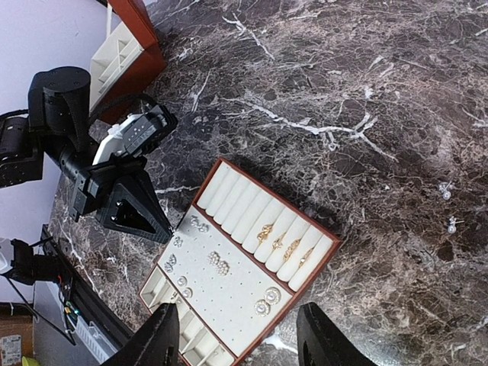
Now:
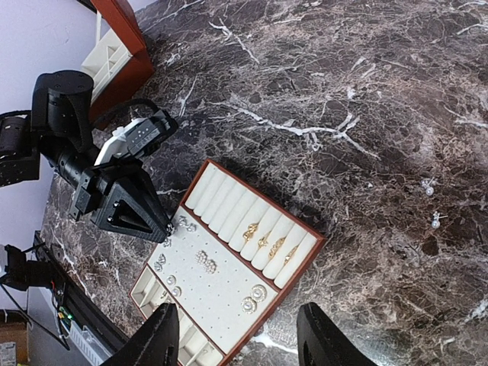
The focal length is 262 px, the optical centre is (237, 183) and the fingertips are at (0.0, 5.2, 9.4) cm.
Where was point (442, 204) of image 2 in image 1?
[458, 209]
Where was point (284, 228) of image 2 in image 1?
[300, 229]
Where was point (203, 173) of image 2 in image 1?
[216, 171]
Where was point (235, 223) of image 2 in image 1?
[249, 223]
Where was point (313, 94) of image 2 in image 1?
[329, 92]
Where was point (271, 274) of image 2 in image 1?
[286, 277]
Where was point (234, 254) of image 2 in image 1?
[247, 255]
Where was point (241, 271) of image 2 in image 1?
[254, 273]
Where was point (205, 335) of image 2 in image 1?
[216, 337]
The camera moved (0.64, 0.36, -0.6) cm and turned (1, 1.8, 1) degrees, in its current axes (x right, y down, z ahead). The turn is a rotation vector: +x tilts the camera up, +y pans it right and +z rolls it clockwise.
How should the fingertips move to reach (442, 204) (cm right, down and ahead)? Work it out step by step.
Same point in image 1: (458, 209)
Lens distortion: too large to triangulate
Depth by eye ~ 17.7 cm
Right of the camera ~ 17.7 cm
Down from the camera ~ 1.8 cm
Offset = (right, down, depth) - fingertips = (17.7, 1.8, 17.7) - (0.0, 5.2, 9.4) = (17.7, -3.4, 8.3) cm
Between the fingers? no
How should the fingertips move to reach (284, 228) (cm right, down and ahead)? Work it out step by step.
Same point in image 1: (300, 229)
Lens distortion: small
With the camera's turn undone = (300, 229) rotated by (-1, -1.8, -1) degrees = (292, 232)
Shift in x = 292 - 284 = 8 px, too small to triangulate
Depth by eye ~ 22.7 cm
Right of the camera ~ 4.2 cm
Down from the camera ~ 4.0 cm
Offset = (right, down, depth) - fingertips = (4.2, 4.0, 22.7) - (0.0, 5.2, 9.4) = (4.2, -1.2, 13.3) cm
Between the fingers? no
